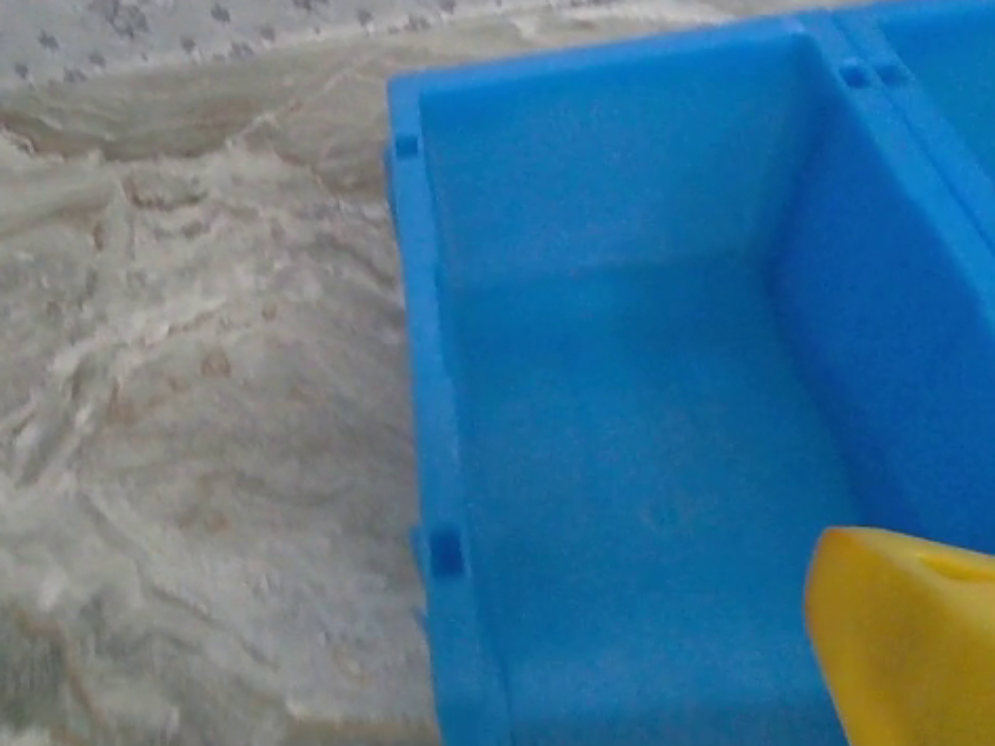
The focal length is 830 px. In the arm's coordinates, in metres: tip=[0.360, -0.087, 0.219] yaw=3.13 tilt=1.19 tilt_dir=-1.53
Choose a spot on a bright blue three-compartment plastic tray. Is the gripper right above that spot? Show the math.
Bright blue three-compartment plastic tray: at (726, 266)
Where the gripper would land: below the picture
Offset right in the picture ≈ 0.119 m
Offset up in the picture ≈ 0.200 m
Picture right, in the arm's axes = (cos(yaw), sin(yaw)) = (cos(3.13), sin(3.13)) = (-1.000, 0.012)
Picture up, in the arm's axes = (-sin(yaw), cos(yaw)) = (-0.012, -1.000)
Move = offset right * picture right + offset up * picture up = 0.119 * (-1.000, 0.012) + 0.200 * (-0.012, -1.000) = (-0.121, -0.199) m
Target = tip + move = (0.360, -0.087) + (-0.121, -0.199) = (0.239, -0.286) m
Distance to move = sqrt((-0.121)^2 + (-0.199)^2) = 0.233 m
Lined up (within 0.02 m)? 0.233 >= 0.02, so no
